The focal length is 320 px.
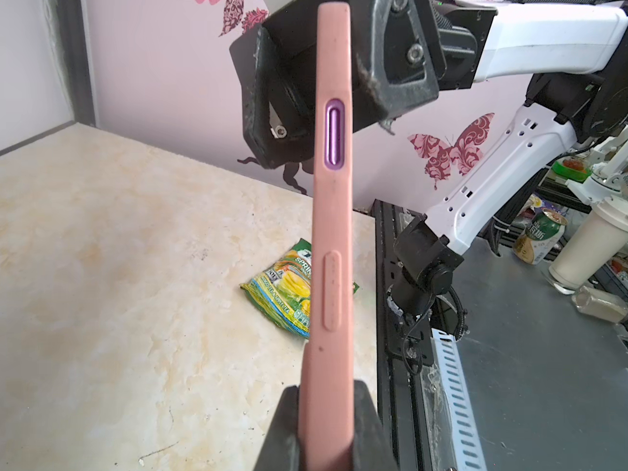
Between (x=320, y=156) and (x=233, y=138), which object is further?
(x=233, y=138)

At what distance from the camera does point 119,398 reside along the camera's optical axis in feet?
1.145

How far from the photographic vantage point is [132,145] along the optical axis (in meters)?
0.715

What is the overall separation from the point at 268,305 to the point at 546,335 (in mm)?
504

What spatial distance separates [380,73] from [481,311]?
0.590 metres

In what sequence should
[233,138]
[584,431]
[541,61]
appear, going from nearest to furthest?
[541,61] < [584,431] < [233,138]

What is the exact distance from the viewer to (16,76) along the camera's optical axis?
0.627m

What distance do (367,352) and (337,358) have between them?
0.419 meters

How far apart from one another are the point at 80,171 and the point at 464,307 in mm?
742

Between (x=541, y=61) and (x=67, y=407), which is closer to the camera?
(x=541, y=61)

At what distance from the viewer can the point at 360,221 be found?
0.715 m

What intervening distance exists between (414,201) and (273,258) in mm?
413

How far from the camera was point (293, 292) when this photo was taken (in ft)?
1.544

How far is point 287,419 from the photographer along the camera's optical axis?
7.6 centimetres

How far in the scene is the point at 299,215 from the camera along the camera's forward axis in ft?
2.209

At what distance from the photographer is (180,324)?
1.401ft

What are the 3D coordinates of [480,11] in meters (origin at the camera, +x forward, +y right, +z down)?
(0.237, 0.127, -0.160)

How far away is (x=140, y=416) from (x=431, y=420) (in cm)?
33.2

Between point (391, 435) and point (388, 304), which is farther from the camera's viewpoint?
point (388, 304)

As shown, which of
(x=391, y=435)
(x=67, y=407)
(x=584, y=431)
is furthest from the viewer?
(x=584, y=431)

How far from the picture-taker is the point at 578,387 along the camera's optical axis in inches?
20.24

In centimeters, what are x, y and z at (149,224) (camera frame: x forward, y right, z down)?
(54.8, -27.6, -1.9)

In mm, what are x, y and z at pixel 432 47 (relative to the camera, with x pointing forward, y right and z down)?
(164, 62, -92)
